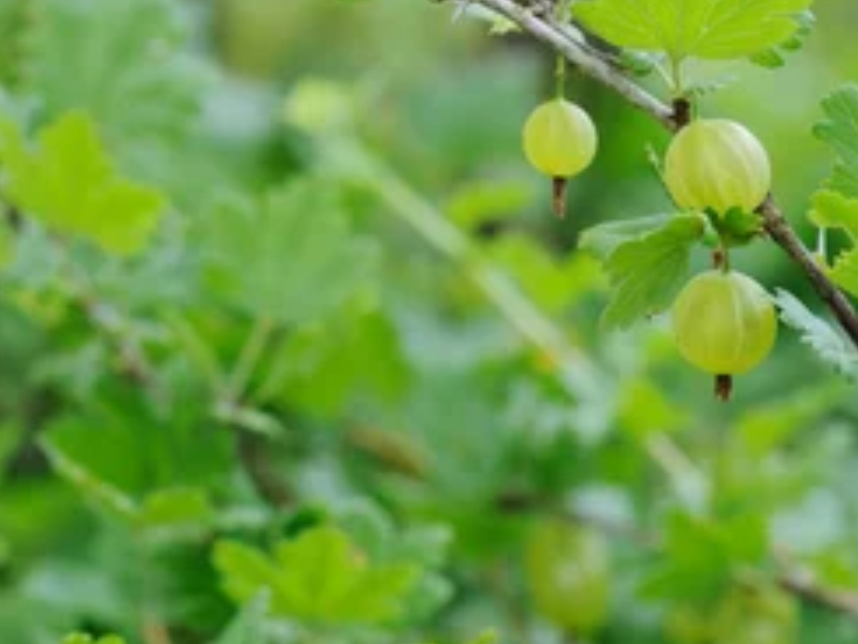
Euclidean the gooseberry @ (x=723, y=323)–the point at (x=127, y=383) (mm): 241
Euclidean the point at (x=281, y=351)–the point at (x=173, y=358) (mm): 24
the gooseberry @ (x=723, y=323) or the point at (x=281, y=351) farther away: point at (x=281, y=351)
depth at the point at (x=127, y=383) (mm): 685
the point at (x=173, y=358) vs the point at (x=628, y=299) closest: point at (x=628, y=299)
